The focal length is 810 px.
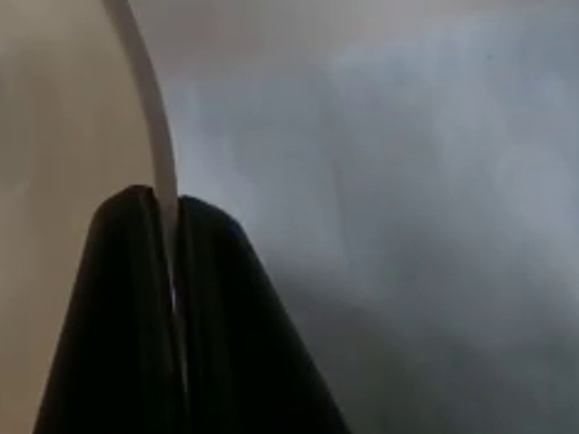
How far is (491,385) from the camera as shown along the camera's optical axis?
0.67 meters

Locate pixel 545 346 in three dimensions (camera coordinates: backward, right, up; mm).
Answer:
(-655, 184, -97)

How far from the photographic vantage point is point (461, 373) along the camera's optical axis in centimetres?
66.8

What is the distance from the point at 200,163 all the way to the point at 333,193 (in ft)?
0.36

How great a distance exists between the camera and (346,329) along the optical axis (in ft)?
2.21

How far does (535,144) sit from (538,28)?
8.1 centimetres

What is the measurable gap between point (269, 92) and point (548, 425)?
0.33 metres

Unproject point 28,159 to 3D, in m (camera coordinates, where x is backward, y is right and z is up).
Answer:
(-0.193, -0.064, 0.015)

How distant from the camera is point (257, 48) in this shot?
643 millimetres

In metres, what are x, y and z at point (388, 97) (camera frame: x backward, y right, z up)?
(-0.640, 0.069, 0.089)

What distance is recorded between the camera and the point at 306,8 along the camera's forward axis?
0.63 metres

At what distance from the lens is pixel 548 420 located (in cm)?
66.6

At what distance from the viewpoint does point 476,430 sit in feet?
2.22

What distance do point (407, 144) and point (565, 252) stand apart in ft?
0.45

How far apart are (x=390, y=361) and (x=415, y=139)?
0.18m

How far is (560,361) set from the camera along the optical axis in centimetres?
65.6

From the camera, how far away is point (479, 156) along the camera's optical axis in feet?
2.10
